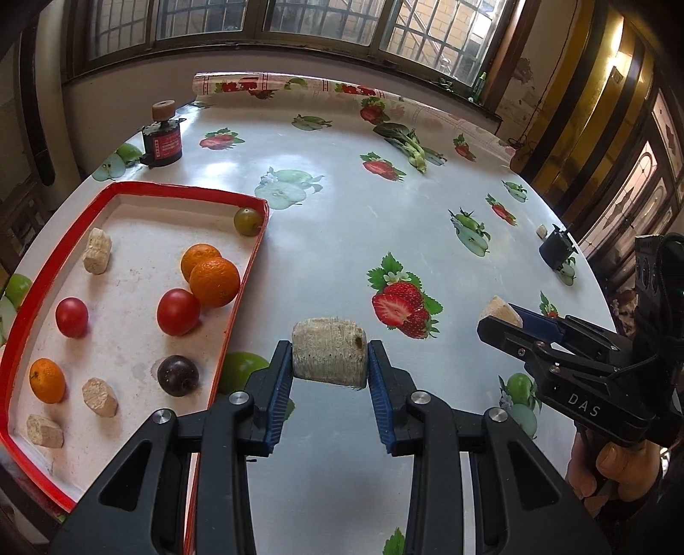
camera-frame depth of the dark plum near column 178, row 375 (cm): 13.5
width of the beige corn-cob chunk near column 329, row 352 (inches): 1.3
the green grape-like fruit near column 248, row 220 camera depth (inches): 9.1
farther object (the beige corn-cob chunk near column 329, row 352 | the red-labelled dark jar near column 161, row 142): red-labelled dark jar
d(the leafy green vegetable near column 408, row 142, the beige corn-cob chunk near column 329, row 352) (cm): 49.5
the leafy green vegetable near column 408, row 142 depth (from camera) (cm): 45.9
